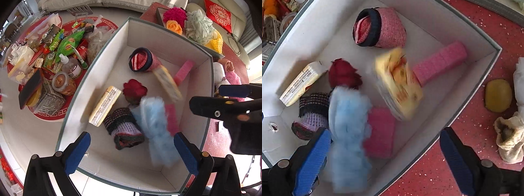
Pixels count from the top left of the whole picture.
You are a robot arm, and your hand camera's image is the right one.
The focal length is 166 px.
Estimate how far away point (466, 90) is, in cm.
15.2
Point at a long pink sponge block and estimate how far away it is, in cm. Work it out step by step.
Pixel: (439, 62)
Edge pixels: (435, 52), (445, 71)
Size in pixels = sqrt((445 - 435)^2 + (71 - 52)^2) = 21 px
Real size ≈ 2.6 cm
Depth = focal length * real size / size in pixels = 166 * 2.6 / 21 = 20.6 cm
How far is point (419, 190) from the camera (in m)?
0.23
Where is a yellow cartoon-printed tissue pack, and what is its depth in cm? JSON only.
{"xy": [398, 83], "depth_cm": 18.7}
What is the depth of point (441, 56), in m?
0.19
